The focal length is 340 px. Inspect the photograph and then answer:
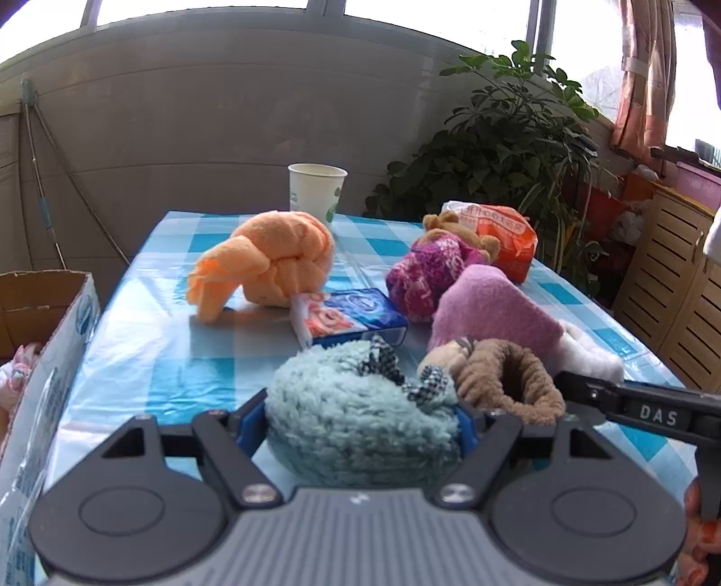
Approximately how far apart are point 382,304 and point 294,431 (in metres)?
0.149

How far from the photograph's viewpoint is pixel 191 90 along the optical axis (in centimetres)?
66.3

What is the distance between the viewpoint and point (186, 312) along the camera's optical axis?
0.229m

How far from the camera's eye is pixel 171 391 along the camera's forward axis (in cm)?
16.6

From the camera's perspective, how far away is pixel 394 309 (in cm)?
23.9

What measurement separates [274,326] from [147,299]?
0.111m

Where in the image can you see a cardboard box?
[41,316]

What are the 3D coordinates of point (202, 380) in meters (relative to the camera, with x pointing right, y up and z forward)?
(-0.091, -0.038, 0.179)

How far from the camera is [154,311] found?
0.222m

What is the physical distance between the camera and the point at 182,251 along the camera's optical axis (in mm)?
310

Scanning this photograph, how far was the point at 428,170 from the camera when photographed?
2.656 ft

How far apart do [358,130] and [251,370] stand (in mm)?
833

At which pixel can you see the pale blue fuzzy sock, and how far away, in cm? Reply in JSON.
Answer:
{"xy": [356, 406], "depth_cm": 10.2}

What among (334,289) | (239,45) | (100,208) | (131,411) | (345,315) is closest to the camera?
(131,411)

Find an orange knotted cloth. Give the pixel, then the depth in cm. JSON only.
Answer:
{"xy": [271, 262], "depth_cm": 23.1}

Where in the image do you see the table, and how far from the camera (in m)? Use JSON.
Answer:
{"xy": [171, 361], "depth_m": 0.186}

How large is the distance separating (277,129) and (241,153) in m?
0.116

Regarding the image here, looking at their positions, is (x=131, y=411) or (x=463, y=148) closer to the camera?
(x=131, y=411)

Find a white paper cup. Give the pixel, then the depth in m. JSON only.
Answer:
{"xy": [316, 189], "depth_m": 0.359}

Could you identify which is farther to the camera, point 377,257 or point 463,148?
point 463,148

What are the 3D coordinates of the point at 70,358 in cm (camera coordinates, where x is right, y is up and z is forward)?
(-21.9, -3.3, 18.4)

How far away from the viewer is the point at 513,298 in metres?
0.186
